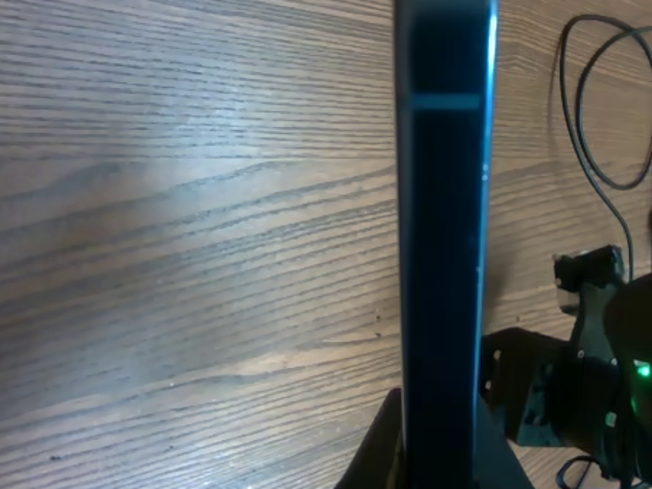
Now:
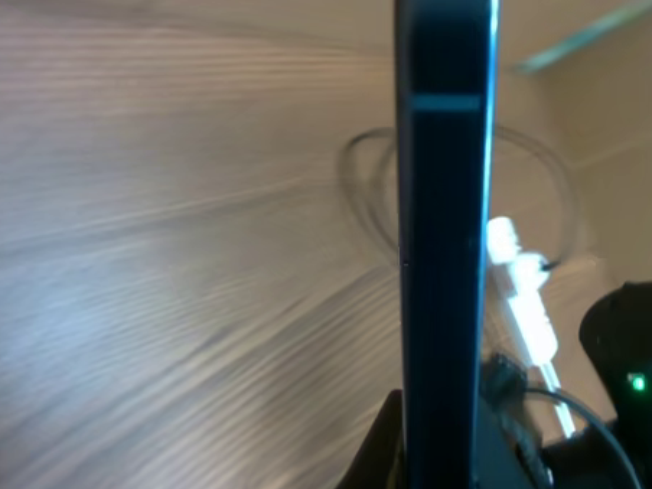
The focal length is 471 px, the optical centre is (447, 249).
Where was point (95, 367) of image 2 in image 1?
[297, 152]
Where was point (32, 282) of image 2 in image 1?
[268, 50]
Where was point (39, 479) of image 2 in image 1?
[236, 233]
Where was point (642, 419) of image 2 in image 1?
moved
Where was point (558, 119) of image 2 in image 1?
out of view
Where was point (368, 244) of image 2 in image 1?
[556, 134]
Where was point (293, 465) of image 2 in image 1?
hidden
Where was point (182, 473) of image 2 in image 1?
[338, 281]
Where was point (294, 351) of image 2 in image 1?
hidden
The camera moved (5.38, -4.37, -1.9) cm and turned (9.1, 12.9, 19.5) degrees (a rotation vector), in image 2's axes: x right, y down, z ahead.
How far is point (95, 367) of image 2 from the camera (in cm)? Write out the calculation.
Same point in image 1: (297, 152)
Lens distortion: small
Without the rotation = (297, 152) rotated by (-9.1, -12.9, -19.5) degrees = (159, 300)
Parallax in y = 300 - 367 = -67 px
Pixels from centre = 300 - 249 = 51 px
Depth = (focal length * move down - pixels from centre * move ahead) / parallax = (471 * (-4.37) - 51 * (-1.9)) / (-67) = (-2058.27 - (-96.9)) / (-67) = -1961.37 / (-67) = 29.3 cm
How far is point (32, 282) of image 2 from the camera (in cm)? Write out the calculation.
Same point in image 1: (268, 50)
Lens distortion: small
Without the rotation = (268, 50) rotated by (-9.1, -12.9, -19.5) degrees = (95, 206)
Parallax in y = 206 - 282 = -76 px
Pixels from centre = 206 - 249 = -43 px
Depth = (focal length * move down - pixels from centre * move ahead) / parallax = (471 * (-4.37) - (-43) * (-1.9)) / (-76) = (-2058.27 - 81.7) / (-76) = -2139.97 / (-76) = 28.2 cm
